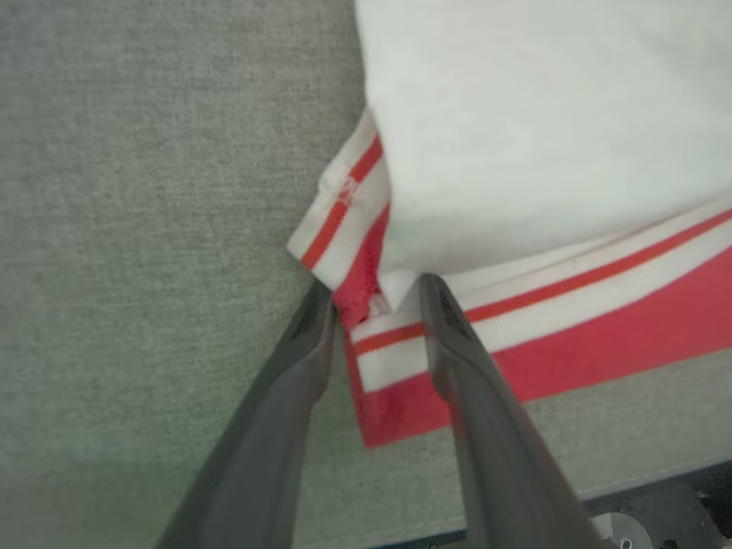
From this vantage point, how far off is the surface at (146, 100)? Answer: approx. 82 mm
What distance separates the surface at (10, 491) from the camera? Answer: approx. 91 mm
Give an estimate of the distance between the surface at (499, 59) and the surface at (489, 292). Answer: approx. 59 mm
Along the viewing direction, how far away is the surface at (489, 292)? Answer: approx. 104 mm
Please report the distance between the lens and the surface at (499, 59). Answer: approx. 87 mm
Need depth of the surface at (89, 248) from the camera. Answer: approx. 85 mm
What's the z-distance of the surface at (348, 224) from the camera? Answer: approx. 88 mm
